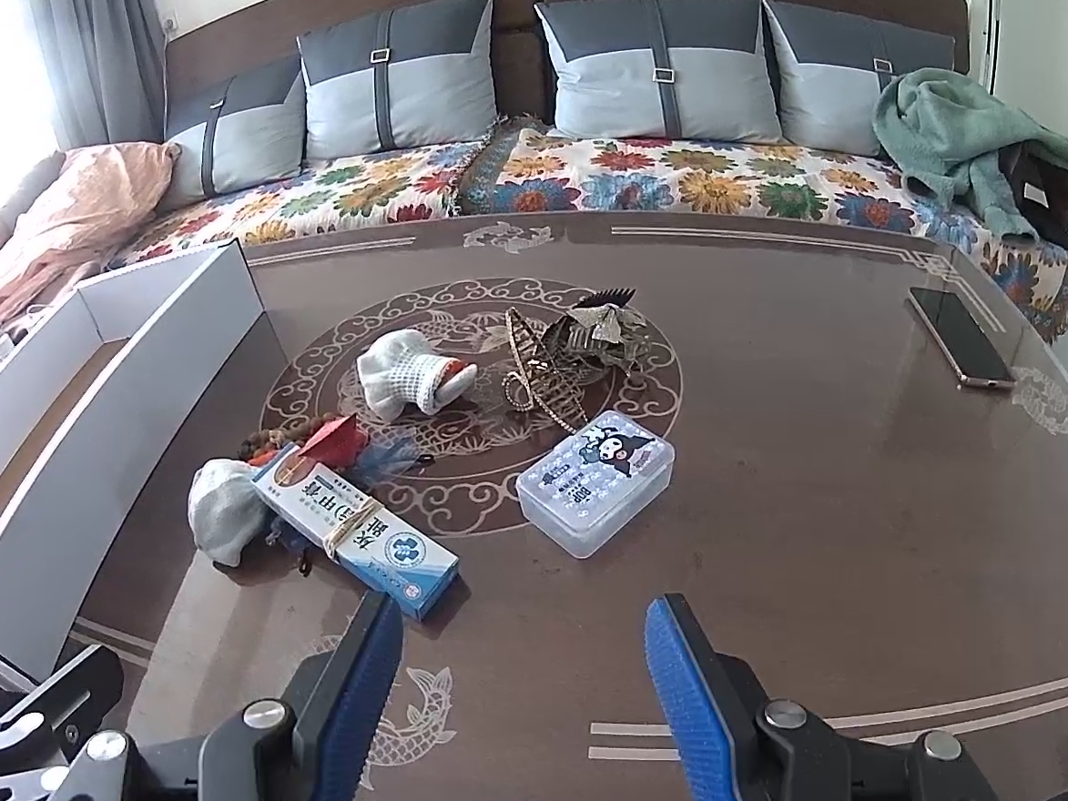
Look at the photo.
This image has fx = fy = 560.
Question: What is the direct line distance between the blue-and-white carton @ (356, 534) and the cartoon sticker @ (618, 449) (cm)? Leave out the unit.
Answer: 16.8

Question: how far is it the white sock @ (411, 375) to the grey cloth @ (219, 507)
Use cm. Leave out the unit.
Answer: 17.2

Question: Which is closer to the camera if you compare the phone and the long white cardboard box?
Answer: long white cardboard box

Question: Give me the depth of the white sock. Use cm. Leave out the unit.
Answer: 41.5

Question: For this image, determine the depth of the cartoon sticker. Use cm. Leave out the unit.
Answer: 34.7

